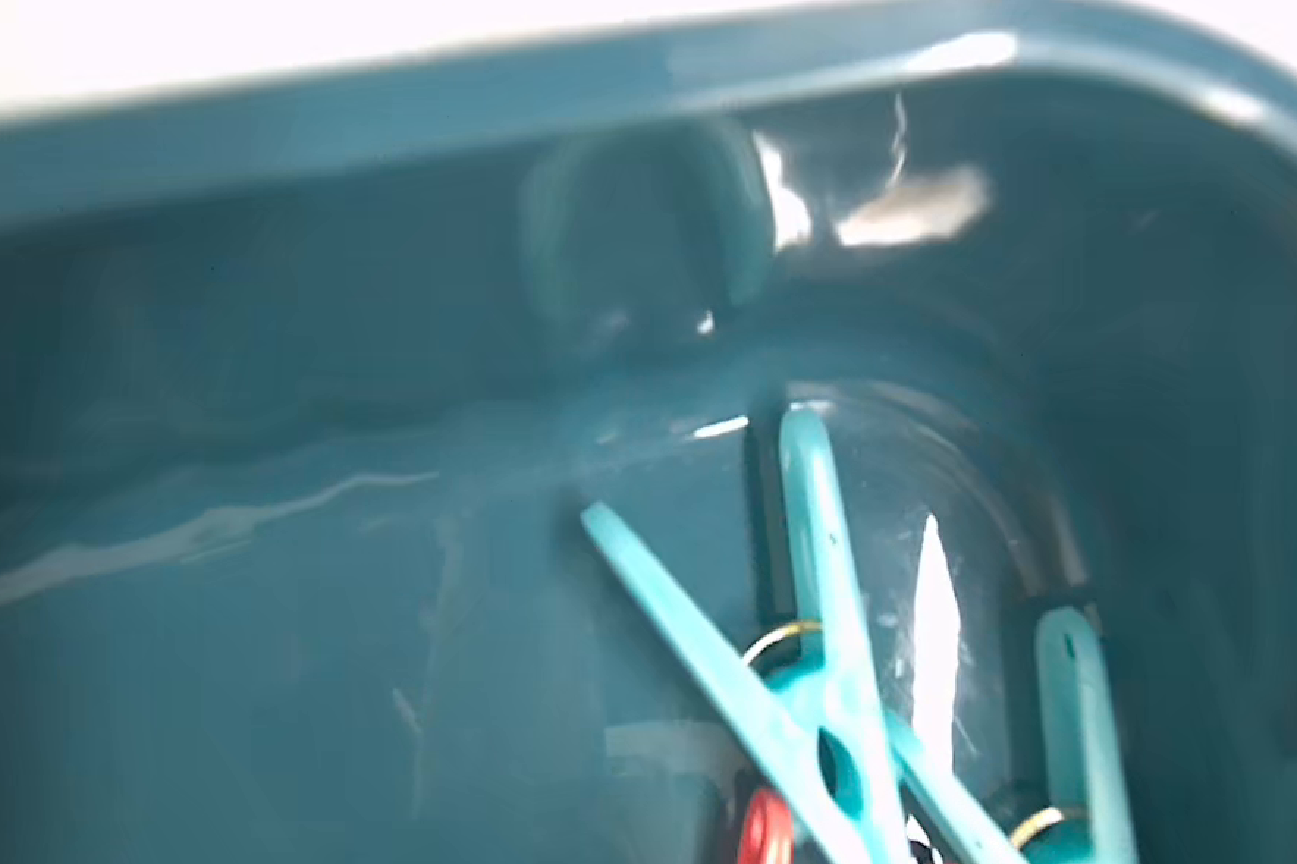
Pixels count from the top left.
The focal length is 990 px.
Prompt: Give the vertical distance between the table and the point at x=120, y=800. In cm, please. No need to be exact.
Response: Approx. 0 centimeters.

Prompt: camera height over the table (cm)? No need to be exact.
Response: Approx. 12 centimeters.

